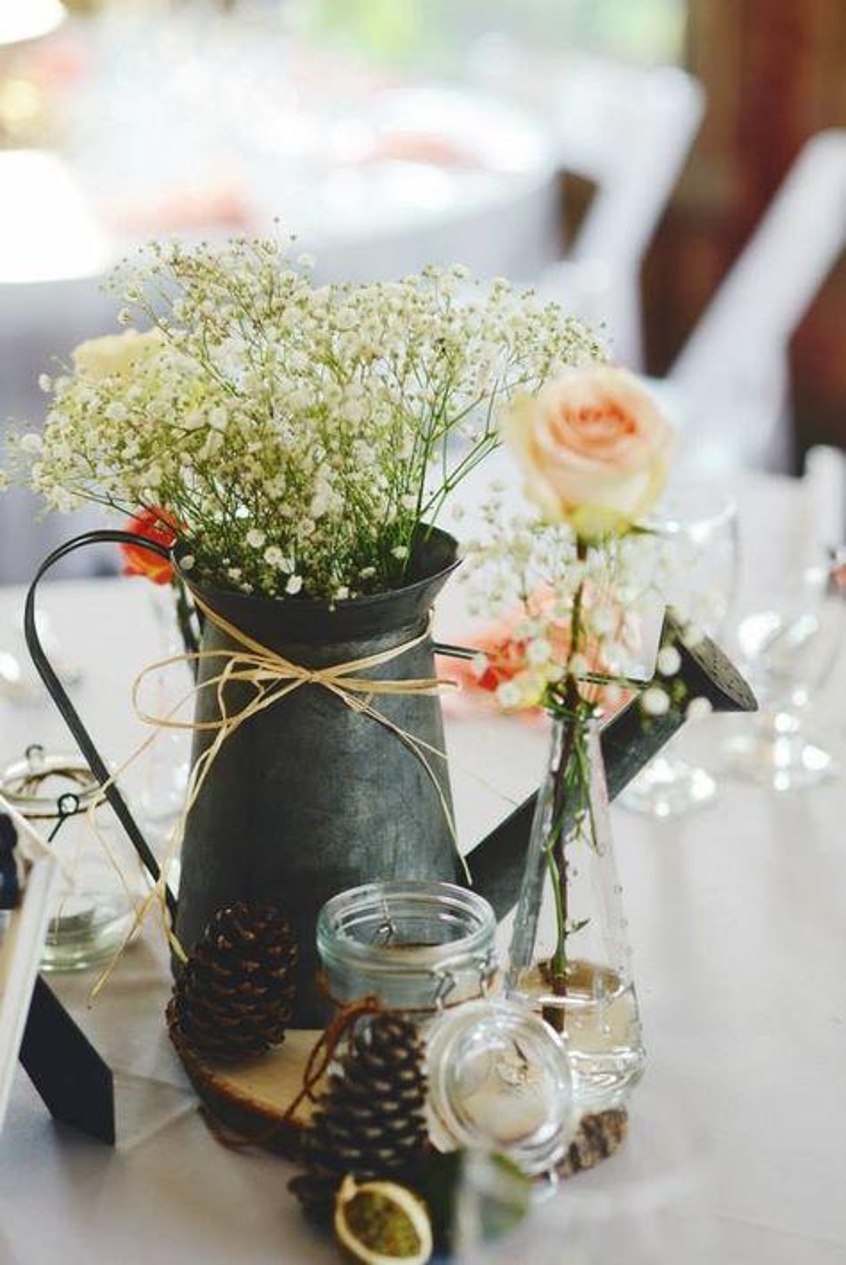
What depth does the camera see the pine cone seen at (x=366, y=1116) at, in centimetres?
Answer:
about 107.4 cm
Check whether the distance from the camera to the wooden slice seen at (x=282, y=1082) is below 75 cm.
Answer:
nope
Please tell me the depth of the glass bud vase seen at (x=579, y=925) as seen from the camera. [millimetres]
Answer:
about 1145 mm
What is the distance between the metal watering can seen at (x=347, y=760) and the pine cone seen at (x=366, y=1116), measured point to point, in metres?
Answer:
about 0.161 m
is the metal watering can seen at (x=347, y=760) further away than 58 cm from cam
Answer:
yep
